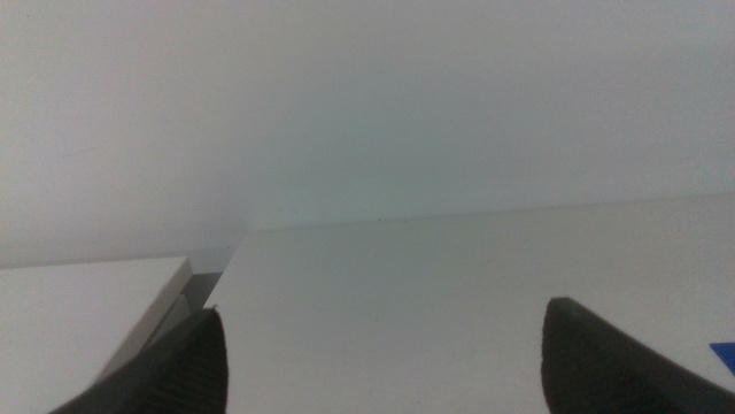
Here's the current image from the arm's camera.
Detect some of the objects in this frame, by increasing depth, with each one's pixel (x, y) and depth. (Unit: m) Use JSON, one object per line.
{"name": "white cabinet", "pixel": [436, 315], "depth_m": 0.465}
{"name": "white cabinet", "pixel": [63, 329], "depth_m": 0.509}

